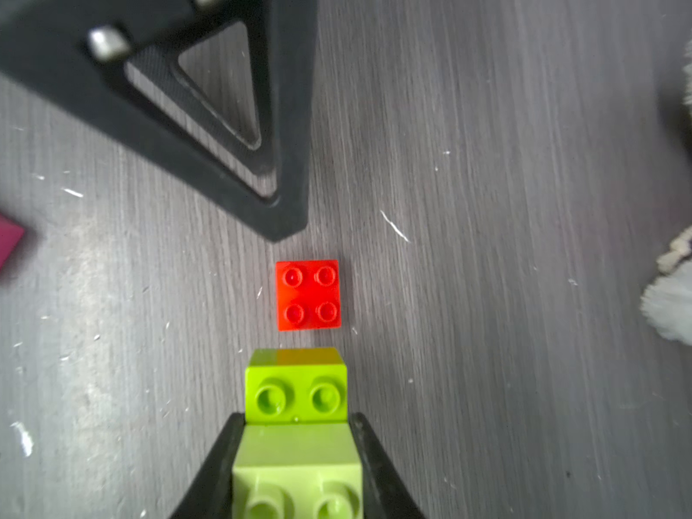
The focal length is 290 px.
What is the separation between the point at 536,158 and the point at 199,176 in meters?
0.212

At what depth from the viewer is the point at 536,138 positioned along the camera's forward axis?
209 millimetres

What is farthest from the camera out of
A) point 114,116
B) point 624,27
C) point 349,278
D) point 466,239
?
point 624,27

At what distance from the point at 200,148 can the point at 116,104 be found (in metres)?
0.022

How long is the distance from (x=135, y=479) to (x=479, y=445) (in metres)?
0.187

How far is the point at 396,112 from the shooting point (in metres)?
0.183

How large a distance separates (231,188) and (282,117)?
2.5 centimetres

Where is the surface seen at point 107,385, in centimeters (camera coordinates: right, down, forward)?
(-11.9, 5.9, 13.0)

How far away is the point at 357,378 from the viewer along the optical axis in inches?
6.44

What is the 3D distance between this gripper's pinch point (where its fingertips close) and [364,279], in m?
0.088

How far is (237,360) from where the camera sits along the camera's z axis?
147mm

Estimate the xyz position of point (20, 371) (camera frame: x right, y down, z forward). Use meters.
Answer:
(-0.157, 0.051, 0.120)

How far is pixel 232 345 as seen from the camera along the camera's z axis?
0.482ft

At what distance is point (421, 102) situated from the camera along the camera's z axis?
188 mm

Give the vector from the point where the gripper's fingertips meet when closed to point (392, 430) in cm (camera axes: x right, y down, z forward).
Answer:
(3.7, 3.8, 7.3)

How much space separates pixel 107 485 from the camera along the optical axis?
12.6 cm

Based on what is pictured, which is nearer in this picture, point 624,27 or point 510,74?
point 510,74

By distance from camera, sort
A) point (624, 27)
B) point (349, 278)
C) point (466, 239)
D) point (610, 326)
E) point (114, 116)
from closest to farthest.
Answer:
point (114, 116) → point (349, 278) → point (466, 239) → point (610, 326) → point (624, 27)

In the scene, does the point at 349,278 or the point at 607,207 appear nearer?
the point at 349,278

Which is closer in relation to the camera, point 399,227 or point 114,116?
point 114,116

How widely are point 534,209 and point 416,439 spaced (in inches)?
5.96

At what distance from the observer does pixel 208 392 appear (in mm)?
142

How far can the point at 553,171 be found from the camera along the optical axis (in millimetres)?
210

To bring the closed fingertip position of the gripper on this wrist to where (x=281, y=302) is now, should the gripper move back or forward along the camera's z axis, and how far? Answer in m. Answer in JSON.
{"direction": "forward", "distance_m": 0.043}

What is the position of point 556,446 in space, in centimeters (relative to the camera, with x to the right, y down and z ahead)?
(12.5, 10.6, 19.4)

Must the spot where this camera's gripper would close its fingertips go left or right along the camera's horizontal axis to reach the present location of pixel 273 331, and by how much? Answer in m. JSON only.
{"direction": "left", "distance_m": 0.028}

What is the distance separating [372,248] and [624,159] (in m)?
0.191
